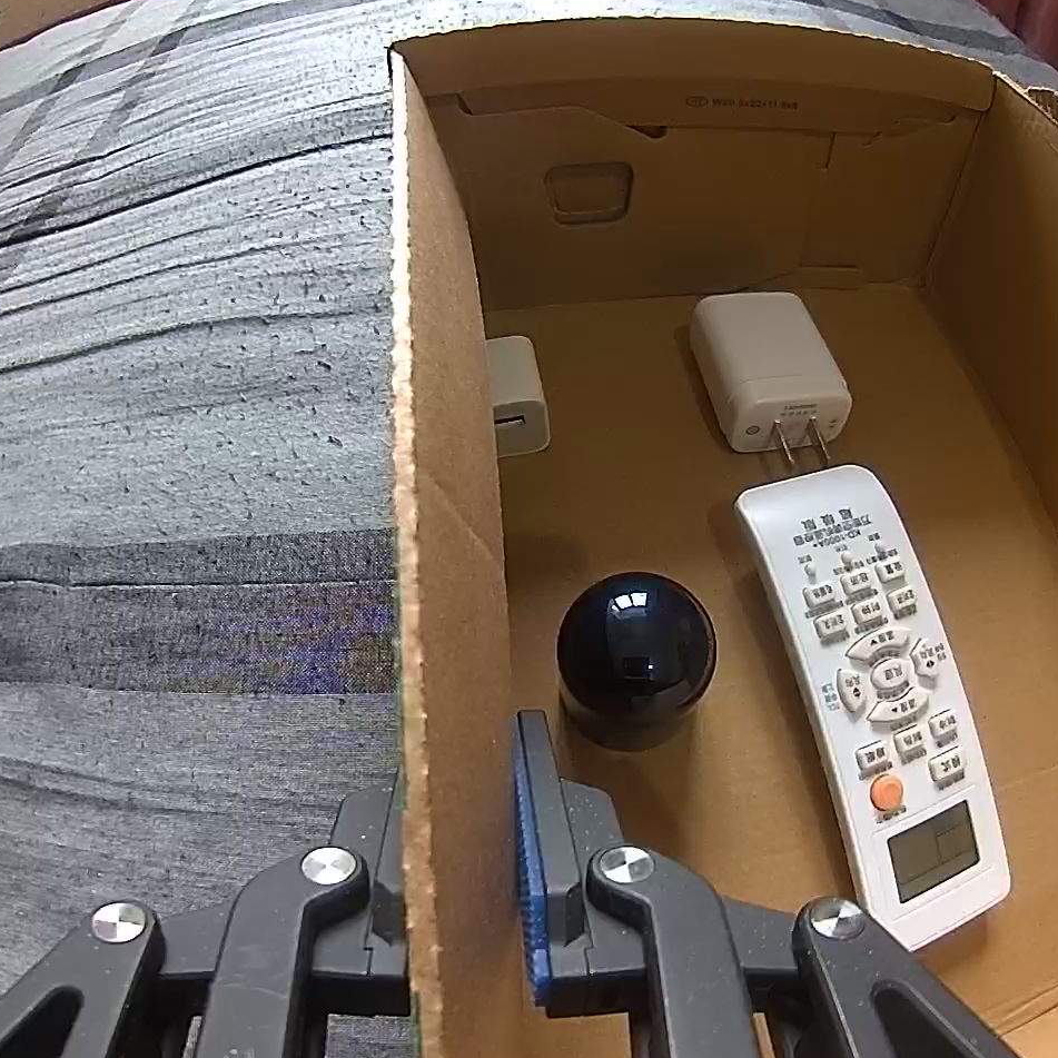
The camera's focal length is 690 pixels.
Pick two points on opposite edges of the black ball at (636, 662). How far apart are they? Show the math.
Physical span ~ 3.7 cm
Edge pixels: (567, 609), (692, 706)
Span in the image = sqrt((692 - 567)**2 + (706 - 609)**2) = 158 px
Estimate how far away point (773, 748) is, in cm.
16.7
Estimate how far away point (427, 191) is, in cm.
13.6
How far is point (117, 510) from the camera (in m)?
0.226
